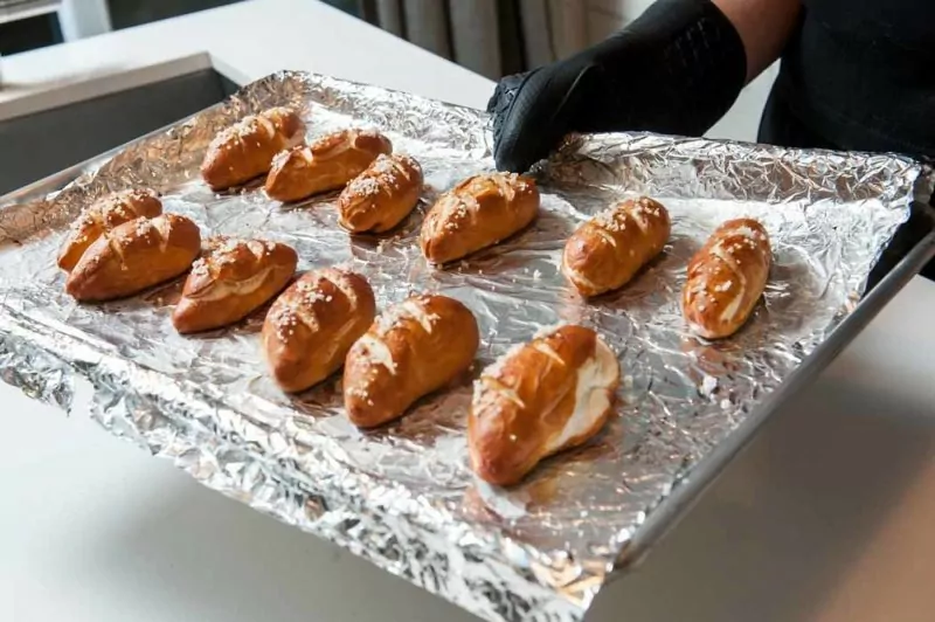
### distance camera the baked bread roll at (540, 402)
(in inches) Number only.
30

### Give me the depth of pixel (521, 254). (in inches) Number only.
38

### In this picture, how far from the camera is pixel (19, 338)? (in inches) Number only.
35

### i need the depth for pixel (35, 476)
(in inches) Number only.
34

